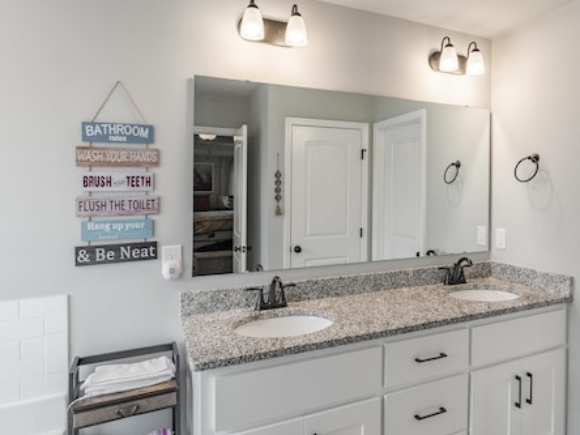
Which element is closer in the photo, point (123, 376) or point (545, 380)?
point (123, 376)

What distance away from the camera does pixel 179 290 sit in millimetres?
1857

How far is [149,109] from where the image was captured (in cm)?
182

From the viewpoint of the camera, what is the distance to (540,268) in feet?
7.13

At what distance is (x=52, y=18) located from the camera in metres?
1.71

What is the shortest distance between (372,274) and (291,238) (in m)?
0.50

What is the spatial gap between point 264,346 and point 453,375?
35.1 inches

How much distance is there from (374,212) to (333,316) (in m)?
0.70

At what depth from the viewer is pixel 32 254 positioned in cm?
169

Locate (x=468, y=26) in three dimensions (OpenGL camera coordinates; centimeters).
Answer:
(104, 111, -234)

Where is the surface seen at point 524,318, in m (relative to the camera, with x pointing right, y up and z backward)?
(1.14, -0.49, -1.89)

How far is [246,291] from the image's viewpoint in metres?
1.93

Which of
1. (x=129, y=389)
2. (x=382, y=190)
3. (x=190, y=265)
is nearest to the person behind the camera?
(x=129, y=389)

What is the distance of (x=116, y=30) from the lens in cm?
178

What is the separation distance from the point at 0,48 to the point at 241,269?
1246 millimetres

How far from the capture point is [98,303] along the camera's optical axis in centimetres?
176

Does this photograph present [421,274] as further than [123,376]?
Yes

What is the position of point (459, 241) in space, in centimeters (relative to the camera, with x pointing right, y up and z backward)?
(104, -15, -243)

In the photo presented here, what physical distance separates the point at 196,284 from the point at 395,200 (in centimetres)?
114

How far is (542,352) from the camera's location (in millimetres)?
1948

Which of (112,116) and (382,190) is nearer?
(112,116)

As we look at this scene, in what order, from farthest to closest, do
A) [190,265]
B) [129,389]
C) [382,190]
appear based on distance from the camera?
[382,190] → [190,265] → [129,389]

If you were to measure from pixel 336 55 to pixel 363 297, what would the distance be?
4.11 ft
